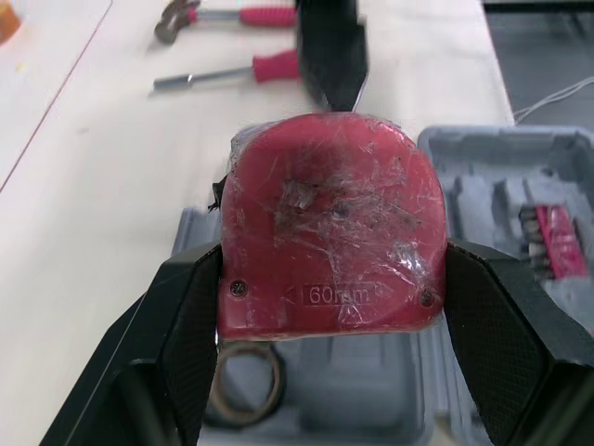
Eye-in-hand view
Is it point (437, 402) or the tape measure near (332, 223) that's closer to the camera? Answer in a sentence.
The nearer to the camera, of point (437, 402) and the tape measure near (332, 223), is the tape measure near (332, 223).

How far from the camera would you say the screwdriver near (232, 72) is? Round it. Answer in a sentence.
The estimated depth of the screwdriver near (232, 72) from the camera is 0.33 meters.

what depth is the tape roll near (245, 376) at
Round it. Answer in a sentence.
The estimated depth of the tape roll near (245, 376) from the camera is 0.19 meters.

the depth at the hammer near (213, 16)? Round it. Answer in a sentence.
The distance from the camera to the hammer near (213, 16) is 0.38 meters.

